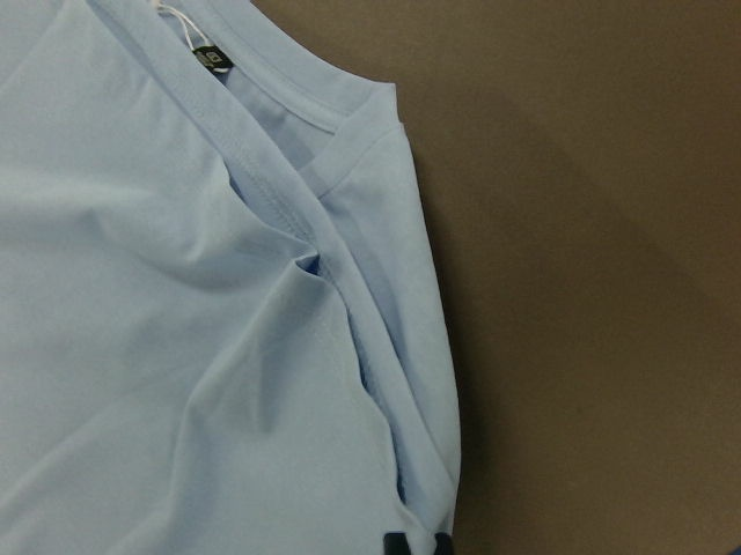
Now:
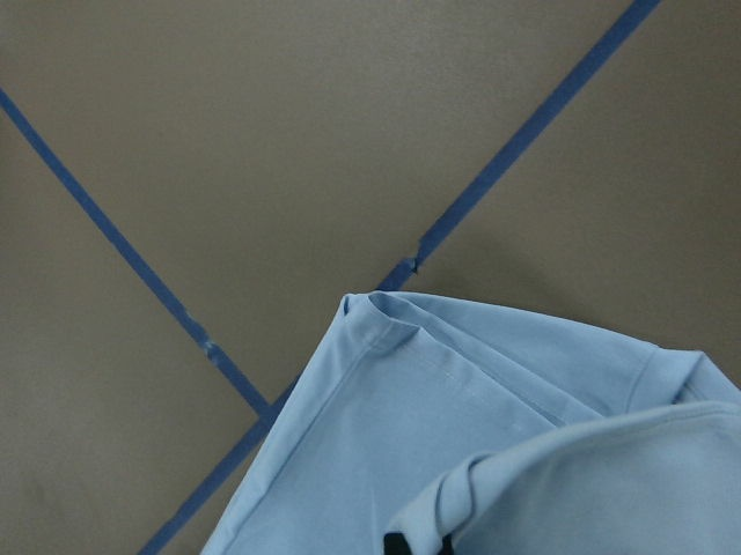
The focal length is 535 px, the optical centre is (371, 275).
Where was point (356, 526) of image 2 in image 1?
out of view
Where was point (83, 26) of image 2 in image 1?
out of view
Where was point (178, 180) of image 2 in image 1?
out of view
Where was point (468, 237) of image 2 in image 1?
out of view
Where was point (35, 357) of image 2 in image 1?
out of view
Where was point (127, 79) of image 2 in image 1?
out of view
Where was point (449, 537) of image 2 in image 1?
out of view
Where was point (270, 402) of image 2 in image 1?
out of view
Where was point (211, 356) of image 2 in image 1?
out of view
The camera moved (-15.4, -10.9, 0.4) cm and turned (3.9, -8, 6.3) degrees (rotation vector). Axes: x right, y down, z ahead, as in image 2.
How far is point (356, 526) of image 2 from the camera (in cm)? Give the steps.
Match in image 1: out of view, so can't triangulate
Depth ≈ 29.4 cm
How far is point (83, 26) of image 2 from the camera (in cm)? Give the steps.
Match in image 1: out of view, so can't triangulate
Depth ≈ 38.5 cm
